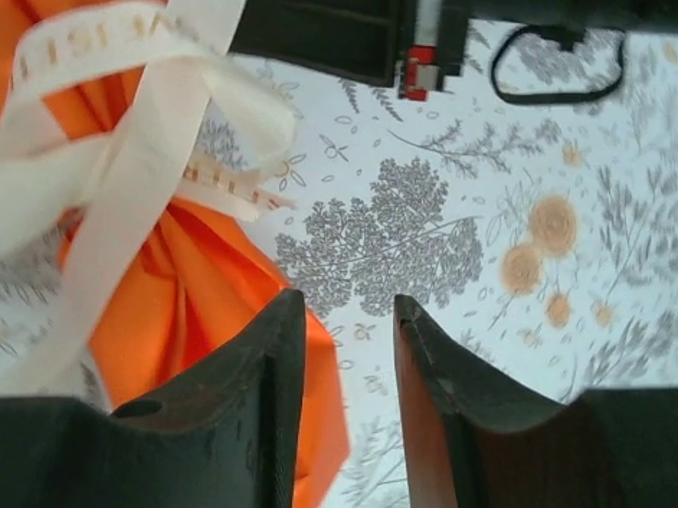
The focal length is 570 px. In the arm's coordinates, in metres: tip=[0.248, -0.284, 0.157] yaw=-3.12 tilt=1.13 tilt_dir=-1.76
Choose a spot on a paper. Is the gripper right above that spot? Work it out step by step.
Paper: at (205, 302)
Going straight down, the gripper lands at: (235, 326)
Offset right in the image ≈ -0.025 m
Offset up in the image ≈ 0.006 m
Image right, in the arm's axes = (cos(yaw), sin(yaw)) = (cos(-3.12), sin(-3.12)) = (-1.000, -0.022)
Image up, in the arm's axes = (-sin(yaw), cos(yaw)) = (0.022, -1.000)
Move = offset right * image right + offset up * image up = -0.025 * (-1.000, -0.022) + 0.006 * (0.022, -1.000) = (0.025, -0.005) m
Target = tip + move = (0.248, -0.284) + (0.025, -0.005) = (0.273, -0.289) m
Length of the move = sqrt(0.025^2 + (-0.005)^2) = 0.025 m
Lined up (within 0.02 m)? 0.025 >= 0.02, so no
